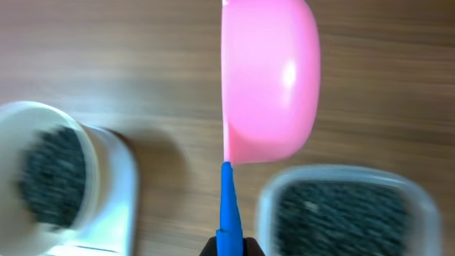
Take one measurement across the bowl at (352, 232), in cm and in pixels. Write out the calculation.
Physical size ≈ 16.7 cm
Edge pixels: (256, 227), (440, 237)
Apparent size = sqrt((440 - 256)^2 + (237 - 227)^2) = 184 px
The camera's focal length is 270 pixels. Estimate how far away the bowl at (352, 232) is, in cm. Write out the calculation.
Depth = focal length * physical size / apparent size = 270 * 16.7 / 184 = 24.5 cm
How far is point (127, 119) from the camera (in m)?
0.384
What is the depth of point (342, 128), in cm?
33.5
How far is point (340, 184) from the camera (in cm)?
29.0
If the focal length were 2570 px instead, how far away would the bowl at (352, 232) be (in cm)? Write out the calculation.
Depth = focal length * physical size / apparent size = 2570 * 16.7 / 184 = 233.3 cm
